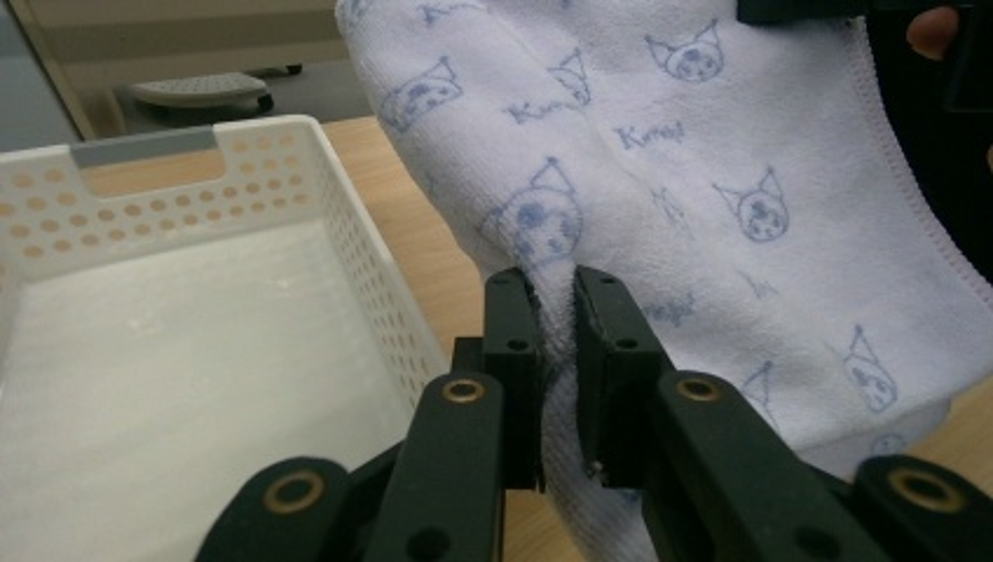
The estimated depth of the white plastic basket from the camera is thirty centimetres.
